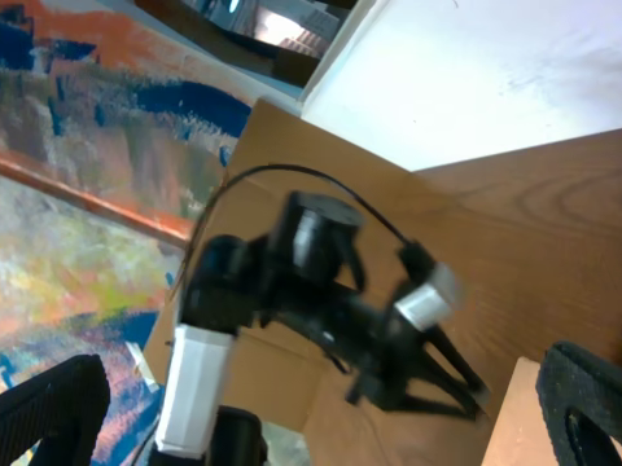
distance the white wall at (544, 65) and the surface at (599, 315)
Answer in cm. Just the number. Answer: 29.9
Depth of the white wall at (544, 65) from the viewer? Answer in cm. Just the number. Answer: 49.8
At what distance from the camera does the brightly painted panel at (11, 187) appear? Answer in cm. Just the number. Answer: 104.2
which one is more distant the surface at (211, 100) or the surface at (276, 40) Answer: surface at (211, 100)
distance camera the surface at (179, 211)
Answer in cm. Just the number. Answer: 112.1
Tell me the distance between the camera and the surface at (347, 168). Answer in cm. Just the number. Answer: 118.5
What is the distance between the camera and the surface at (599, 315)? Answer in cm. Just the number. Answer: 48.2
